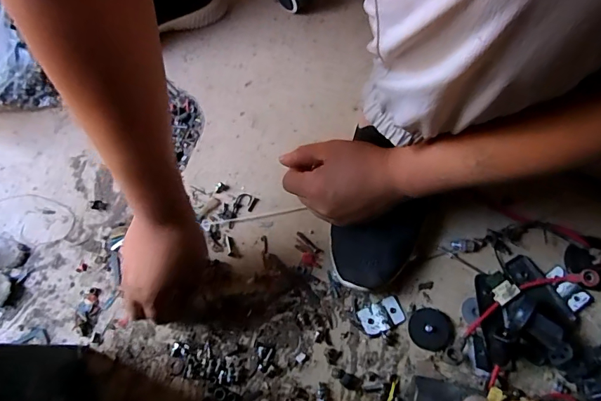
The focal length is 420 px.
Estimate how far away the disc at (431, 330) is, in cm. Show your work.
Opposite edges: (408, 330), (455, 330)
Actual size ≈ 4.8 cm
Size in the image = 455 − 408 = 47 px
Distance from the camera = focal length × actual size / size in the image = 420 × 4.8 / 47 = 42.9 cm
